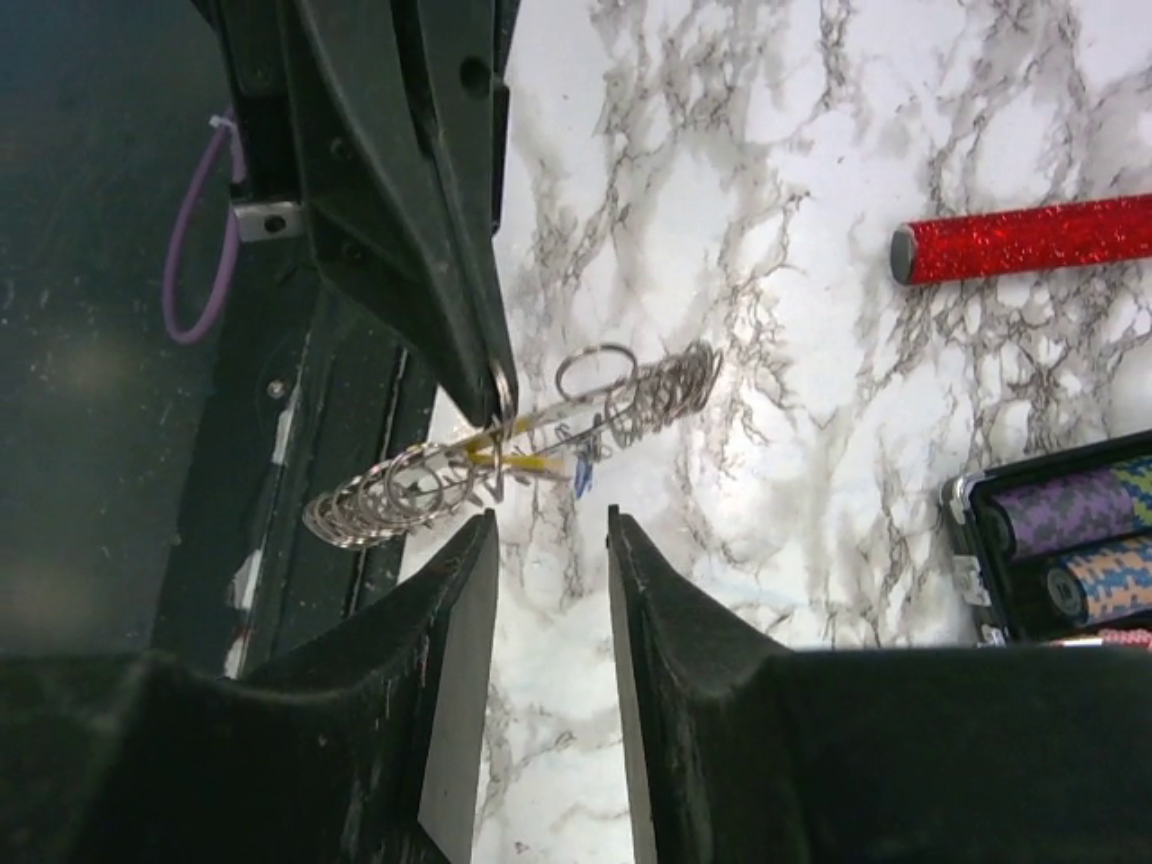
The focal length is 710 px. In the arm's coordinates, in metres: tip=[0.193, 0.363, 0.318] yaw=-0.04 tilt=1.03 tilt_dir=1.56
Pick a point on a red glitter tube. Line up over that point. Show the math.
Red glitter tube: pixel (1093, 233)
Going straight down, the gripper lands at: (591, 540)
Offset right in the picture ≈ 0.303 m
Offset up in the picture ≈ 0.178 m
Picture right, in the arm's axes = (cos(yaw), sin(yaw)) = (cos(-0.04), sin(-0.04)) = (0.999, -0.040)
Picture up, in the arm's axes = (-sin(yaw), cos(yaw)) = (0.040, 0.999)
Move = offset right × picture right + offset up × picture up = 0.303 × (0.999, -0.040) + 0.178 × (0.040, 0.999) = (0.310, 0.166) m
Goal = tip + move = (0.193, 0.363) + (0.310, 0.166) = (0.503, 0.529) m
Distance to move = √(0.310² + 0.166²) = 0.352 m
Lined up already (within 0.02 m)? 0.352 ≥ 0.02, so no
